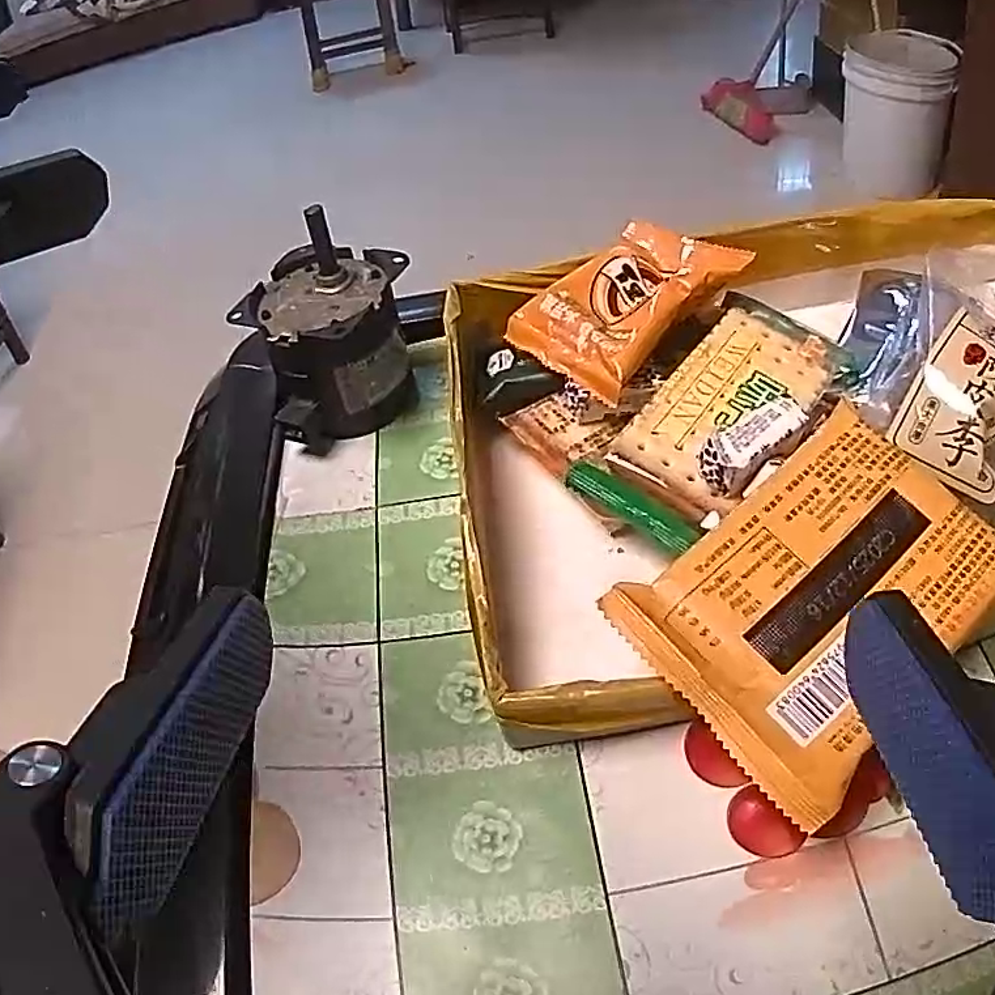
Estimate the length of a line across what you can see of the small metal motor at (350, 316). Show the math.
Physical span ≈ 8.4 cm
Endpoints: (280, 413), (399, 251)
Apparent span = √((399 − 280)² + (413 − 251)²) = 201 px
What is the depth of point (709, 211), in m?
1.925
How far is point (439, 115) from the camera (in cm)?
252.8
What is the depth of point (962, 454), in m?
0.220
